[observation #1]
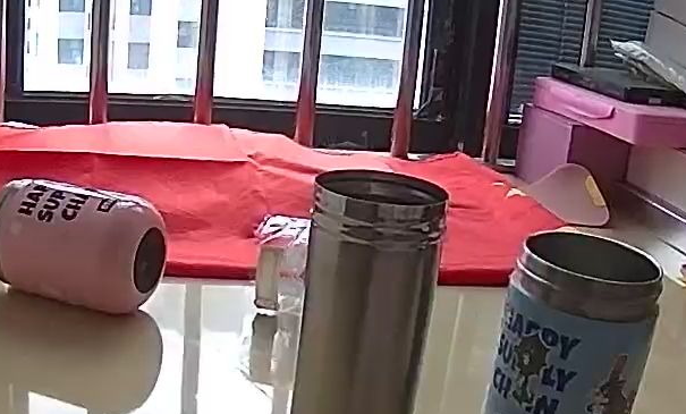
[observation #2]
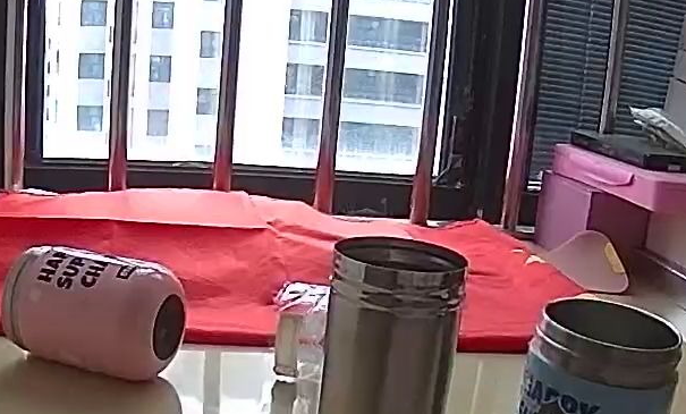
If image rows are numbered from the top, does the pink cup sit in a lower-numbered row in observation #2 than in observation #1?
no
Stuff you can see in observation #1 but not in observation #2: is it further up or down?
down
